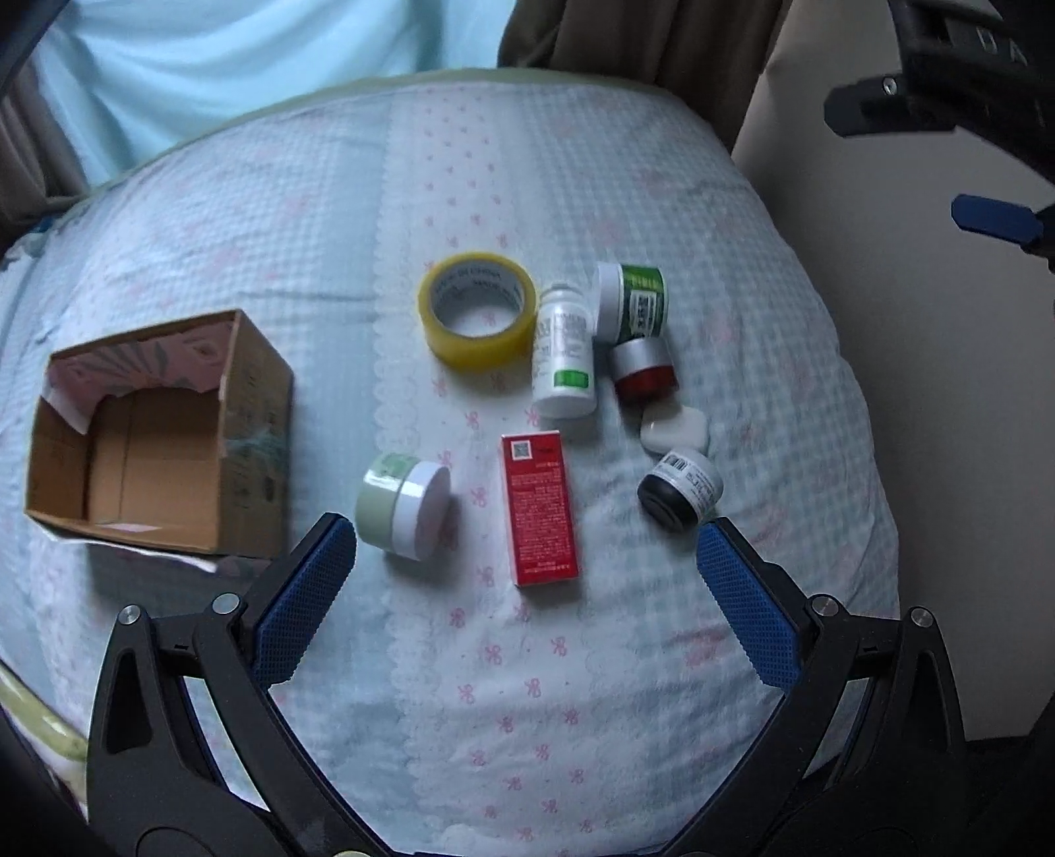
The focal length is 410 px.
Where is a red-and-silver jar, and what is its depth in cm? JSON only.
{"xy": [643, 368], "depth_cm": 29.0}
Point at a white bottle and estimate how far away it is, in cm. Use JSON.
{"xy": [563, 352], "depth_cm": 28.8}
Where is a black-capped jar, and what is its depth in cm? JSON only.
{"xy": [679, 488], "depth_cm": 25.4}
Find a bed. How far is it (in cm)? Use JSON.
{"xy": [593, 691], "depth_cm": 23.4}
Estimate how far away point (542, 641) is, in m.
0.25
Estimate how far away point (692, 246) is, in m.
0.39
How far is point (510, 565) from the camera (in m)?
0.27
